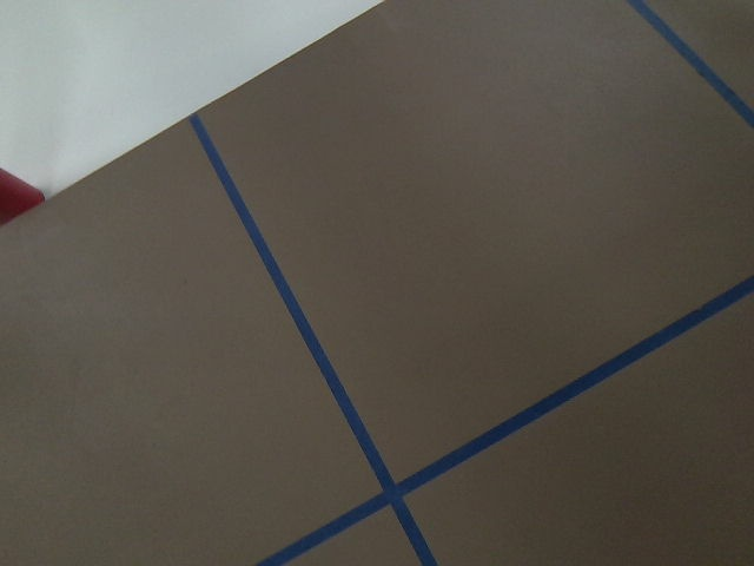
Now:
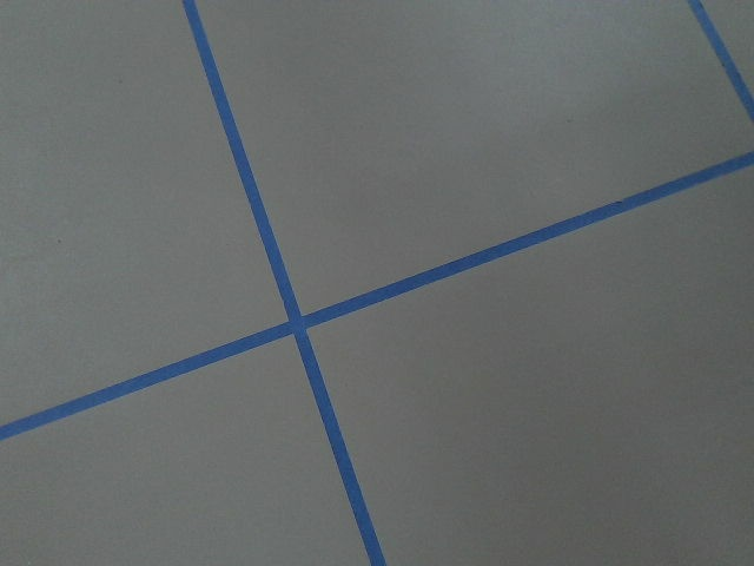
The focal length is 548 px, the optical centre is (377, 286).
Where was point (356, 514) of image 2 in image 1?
out of view
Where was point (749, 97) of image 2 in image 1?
out of view
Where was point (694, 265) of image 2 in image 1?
out of view
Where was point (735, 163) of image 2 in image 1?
out of view
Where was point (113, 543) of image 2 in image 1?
out of view
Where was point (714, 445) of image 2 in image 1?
out of view
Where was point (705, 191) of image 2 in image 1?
out of view
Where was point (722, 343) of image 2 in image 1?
out of view
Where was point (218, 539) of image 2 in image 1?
out of view
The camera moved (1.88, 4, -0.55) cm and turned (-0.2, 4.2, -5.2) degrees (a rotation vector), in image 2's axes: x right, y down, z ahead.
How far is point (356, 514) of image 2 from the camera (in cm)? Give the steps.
Same point in image 1: out of view, so can't triangulate
Depth by eye ≈ 38.8 cm
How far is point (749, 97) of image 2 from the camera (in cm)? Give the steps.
Same point in image 1: out of view, so can't triangulate
Depth by eye ≈ 44.2 cm
